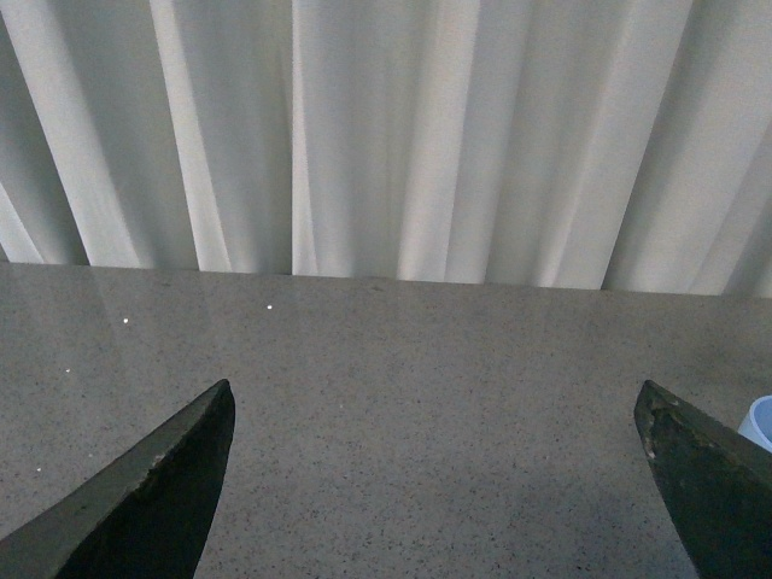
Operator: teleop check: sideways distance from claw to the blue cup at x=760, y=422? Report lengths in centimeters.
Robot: right by 26.7
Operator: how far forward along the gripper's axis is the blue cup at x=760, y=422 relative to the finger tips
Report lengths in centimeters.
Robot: 17.9
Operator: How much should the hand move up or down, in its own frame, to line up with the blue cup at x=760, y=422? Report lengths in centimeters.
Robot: down by 18.6
